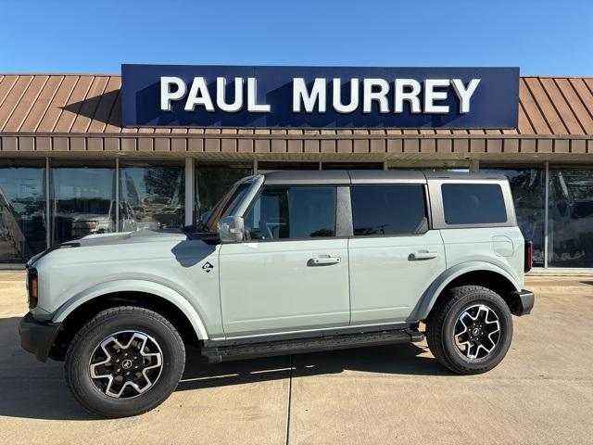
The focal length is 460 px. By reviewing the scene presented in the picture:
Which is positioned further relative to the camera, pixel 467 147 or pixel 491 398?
pixel 467 147

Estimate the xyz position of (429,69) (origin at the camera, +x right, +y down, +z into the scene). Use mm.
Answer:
(2575, -2951, 8891)

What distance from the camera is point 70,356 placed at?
3.45 meters

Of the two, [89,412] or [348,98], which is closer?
[89,412]

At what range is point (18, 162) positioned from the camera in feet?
33.0

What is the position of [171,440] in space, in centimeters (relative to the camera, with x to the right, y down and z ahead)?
(-87, 152, 320)

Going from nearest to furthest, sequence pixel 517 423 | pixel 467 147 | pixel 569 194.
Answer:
1. pixel 517 423
2. pixel 467 147
3. pixel 569 194

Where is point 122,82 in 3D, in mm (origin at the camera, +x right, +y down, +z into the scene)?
(-3320, -2665, 8773)

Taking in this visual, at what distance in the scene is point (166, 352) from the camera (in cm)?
362

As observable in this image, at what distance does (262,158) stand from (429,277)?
20.7 ft

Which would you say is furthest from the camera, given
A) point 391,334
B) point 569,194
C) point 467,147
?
point 569,194

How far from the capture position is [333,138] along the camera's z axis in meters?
8.34

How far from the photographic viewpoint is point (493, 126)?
8.82 m

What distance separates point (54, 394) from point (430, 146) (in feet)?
22.6

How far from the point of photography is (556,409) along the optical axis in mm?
3654

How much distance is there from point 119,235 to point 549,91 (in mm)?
9173

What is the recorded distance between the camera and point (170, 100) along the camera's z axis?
344 inches

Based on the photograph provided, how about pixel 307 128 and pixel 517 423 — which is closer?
pixel 517 423

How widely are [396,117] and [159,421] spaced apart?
7.06 metres

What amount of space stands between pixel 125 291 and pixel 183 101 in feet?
19.3

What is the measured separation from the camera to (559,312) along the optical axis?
6.82 metres

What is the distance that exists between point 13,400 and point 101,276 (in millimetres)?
1419

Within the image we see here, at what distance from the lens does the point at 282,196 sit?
13.5ft
